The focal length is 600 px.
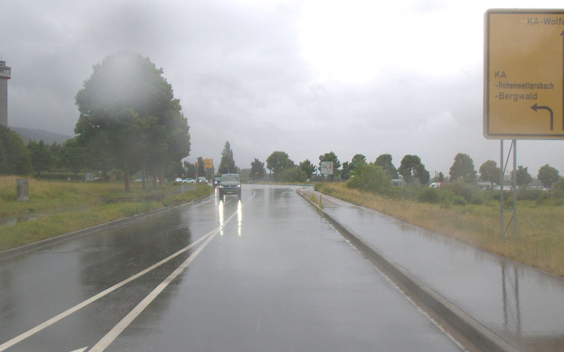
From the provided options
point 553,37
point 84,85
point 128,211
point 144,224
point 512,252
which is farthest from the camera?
point 84,85

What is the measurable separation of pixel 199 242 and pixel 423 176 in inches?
213

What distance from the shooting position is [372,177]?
59.6 metres

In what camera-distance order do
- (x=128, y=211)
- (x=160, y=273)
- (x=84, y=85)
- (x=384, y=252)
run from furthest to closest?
(x=84, y=85)
(x=128, y=211)
(x=384, y=252)
(x=160, y=273)

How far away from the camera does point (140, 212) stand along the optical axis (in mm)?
25212

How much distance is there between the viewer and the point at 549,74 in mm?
12836

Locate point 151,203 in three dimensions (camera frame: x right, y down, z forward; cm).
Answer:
(-591, 119, 2718)

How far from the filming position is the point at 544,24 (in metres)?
12.0

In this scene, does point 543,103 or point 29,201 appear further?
point 29,201

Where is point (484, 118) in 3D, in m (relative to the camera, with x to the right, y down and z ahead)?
(4.41, -1.20, 12.91)

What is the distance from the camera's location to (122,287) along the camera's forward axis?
8358 millimetres

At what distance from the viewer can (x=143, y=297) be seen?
7492mm

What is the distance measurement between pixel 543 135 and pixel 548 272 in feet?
16.9

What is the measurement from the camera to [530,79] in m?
12.9

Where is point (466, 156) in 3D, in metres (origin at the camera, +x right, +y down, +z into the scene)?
(4.12, -0.41, 13.24)

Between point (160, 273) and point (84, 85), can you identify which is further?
point (84, 85)

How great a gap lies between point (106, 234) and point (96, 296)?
13893mm

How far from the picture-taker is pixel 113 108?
157ft

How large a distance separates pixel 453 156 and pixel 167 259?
6.63m

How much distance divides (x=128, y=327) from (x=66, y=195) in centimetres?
2840

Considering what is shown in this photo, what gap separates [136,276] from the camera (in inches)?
371

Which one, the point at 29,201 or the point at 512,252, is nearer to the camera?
the point at 512,252

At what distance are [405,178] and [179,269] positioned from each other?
5.96m
